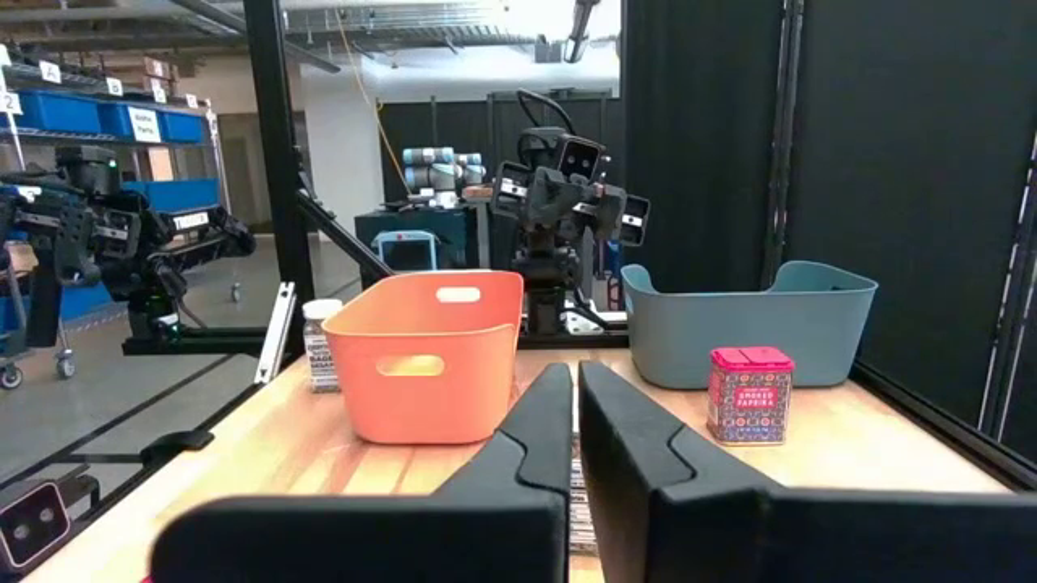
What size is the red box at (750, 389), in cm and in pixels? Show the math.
Actual size: about 8.7 cm
Edges: (748, 443), (752, 349)
Size in pixels = sqrt((752 - 748)^2 + (443 - 349)^2) = 94 px
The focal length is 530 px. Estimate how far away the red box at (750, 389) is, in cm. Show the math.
Distance = focal length * actual size / size in pixels = 530 * 8.7 / 94 = 49.1 cm
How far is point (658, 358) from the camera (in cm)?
60.0
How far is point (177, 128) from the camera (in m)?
4.020
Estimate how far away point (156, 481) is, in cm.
45.7
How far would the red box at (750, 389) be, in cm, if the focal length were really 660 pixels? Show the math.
Distance = focal length * actual size / size in pixels = 660 * 8.7 / 94 = 61.1 cm
